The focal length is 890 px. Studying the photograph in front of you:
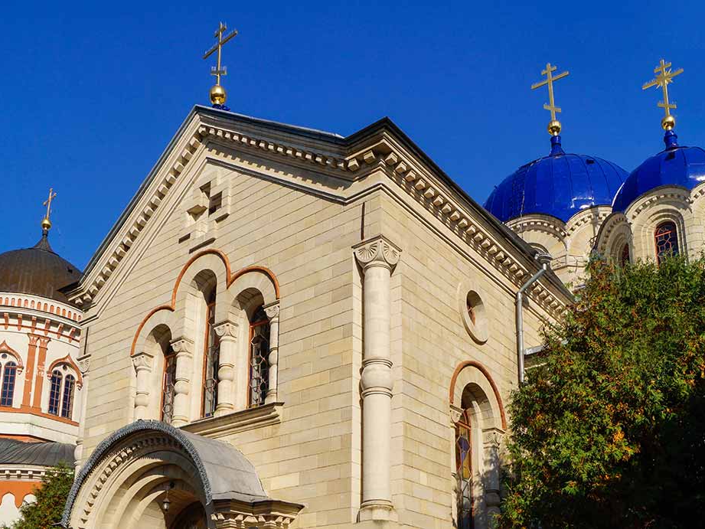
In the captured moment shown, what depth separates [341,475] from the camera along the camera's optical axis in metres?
13.1

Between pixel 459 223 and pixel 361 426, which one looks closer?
pixel 361 426

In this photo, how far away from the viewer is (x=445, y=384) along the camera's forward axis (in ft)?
49.7

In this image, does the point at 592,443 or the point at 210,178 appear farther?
the point at 210,178

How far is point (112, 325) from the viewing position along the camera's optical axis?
18698mm

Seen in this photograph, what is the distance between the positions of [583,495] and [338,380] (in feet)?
13.1

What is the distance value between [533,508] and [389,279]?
13.6ft

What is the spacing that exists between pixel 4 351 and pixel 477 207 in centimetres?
2545

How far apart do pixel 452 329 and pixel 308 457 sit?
12.3 ft

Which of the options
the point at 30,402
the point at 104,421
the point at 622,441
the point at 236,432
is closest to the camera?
the point at 622,441

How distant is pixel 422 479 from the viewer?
13634 millimetres

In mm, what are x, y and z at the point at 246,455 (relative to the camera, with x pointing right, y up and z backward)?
(-1743, -3156, -14624)

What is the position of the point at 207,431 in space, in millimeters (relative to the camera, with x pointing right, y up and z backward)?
(-2521, -2892, -15351)

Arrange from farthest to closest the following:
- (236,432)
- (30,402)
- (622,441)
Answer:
1. (30,402)
2. (236,432)
3. (622,441)

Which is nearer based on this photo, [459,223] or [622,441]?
[622,441]

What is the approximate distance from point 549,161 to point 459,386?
20.2 m

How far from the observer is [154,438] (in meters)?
14.7

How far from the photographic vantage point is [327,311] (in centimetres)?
1440

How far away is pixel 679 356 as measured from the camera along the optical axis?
12659mm

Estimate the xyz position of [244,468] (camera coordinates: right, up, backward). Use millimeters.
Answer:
(-1728, -3272, -14194)

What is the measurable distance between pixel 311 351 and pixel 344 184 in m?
2.92

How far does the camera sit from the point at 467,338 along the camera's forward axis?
16327mm

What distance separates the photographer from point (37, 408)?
35.3 m
